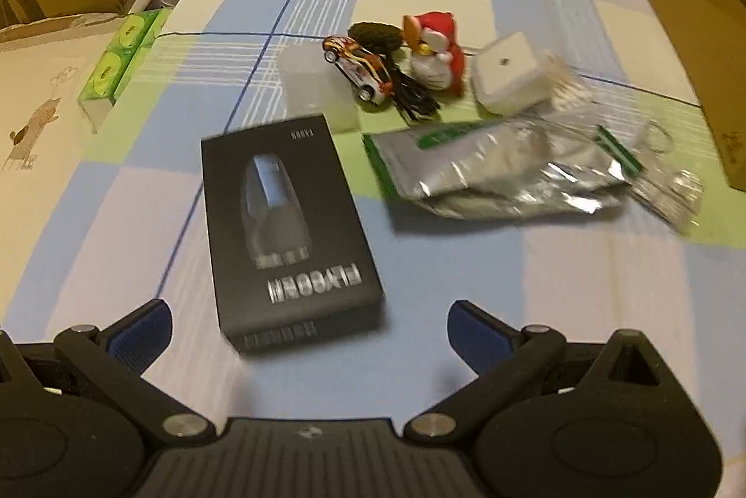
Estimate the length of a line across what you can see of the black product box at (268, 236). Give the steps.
True span ≈ 7.7 cm
Edges: (210, 248), (358, 218)
Span in the image = √((358 − 210)² + (248 − 218)²) = 151 px
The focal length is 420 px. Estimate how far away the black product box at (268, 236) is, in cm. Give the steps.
Distance = focal length × true span / span in the image = 420 × 7.7 / 151 = 21.4 cm
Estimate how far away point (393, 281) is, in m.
0.239
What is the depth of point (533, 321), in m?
0.216
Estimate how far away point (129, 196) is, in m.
0.291
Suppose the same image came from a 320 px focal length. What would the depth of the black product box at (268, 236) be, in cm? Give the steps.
Distance = focal length × true span / span in the image = 320 × 7.7 / 151 = 16.3 cm
